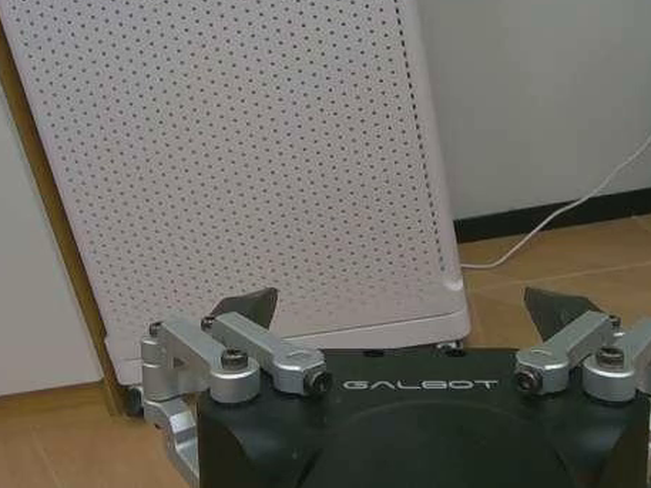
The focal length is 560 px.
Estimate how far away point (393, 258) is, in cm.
79.2
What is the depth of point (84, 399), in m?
0.897
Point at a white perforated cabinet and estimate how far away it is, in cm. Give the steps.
Position in the image: (201, 77)
Edges: (31, 108), (420, 43)
Apparent size = √((420 − 31)² + (108 − 43)²) = 394 px
Real size ≈ 54.0 cm
Distance = focal length × real size / apparent size = 560 × 54.0 / 394 = 76.8 cm
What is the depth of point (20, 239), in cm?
80.7
